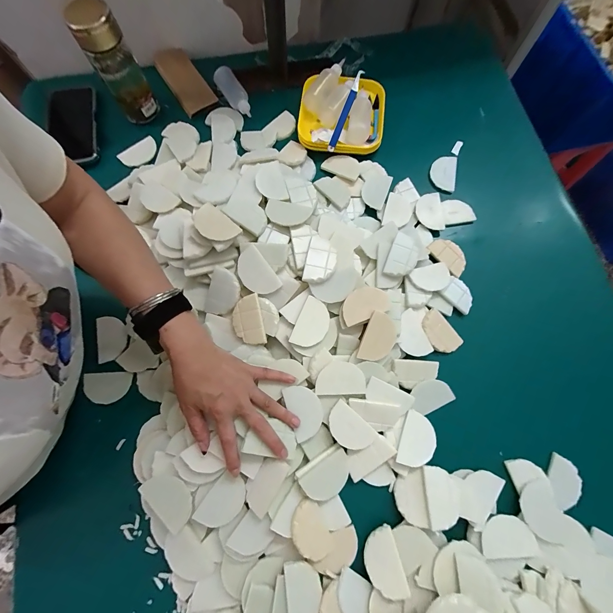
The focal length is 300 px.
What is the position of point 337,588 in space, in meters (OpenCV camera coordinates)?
(0.037, 0.337, 0.355)

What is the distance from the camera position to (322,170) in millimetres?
525

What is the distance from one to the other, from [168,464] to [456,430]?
0.395m

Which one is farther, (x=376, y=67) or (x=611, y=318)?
(x=376, y=67)

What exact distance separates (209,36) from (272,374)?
635 millimetres

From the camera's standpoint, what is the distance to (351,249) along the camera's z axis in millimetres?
431

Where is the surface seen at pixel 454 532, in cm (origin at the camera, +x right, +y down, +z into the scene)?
(18.6, 28.3, 37.1)

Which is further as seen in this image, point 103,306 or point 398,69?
point 398,69

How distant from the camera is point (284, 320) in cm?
41.4

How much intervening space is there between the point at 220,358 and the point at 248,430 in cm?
9.2

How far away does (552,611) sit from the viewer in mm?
331

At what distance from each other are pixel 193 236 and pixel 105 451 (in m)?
0.321

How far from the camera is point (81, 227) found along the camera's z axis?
32.1 cm

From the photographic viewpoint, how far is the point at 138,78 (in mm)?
491

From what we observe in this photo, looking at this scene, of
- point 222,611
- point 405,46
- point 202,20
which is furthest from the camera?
point 405,46

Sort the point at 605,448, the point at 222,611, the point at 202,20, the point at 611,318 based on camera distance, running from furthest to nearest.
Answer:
the point at 202,20 > the point at 611,318 > the point at 605,448 > the point at 222,611

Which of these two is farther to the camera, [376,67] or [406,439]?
[376,67]

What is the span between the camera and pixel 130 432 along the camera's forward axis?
41.5 centimetres

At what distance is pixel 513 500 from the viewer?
384 millimetres

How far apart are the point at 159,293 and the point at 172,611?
0.386 metres

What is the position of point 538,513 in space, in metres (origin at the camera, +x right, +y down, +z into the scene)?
(0.293, 0.262, 0.376)

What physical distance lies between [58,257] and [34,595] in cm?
46.6

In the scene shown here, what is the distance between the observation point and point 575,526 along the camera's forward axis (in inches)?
14.58
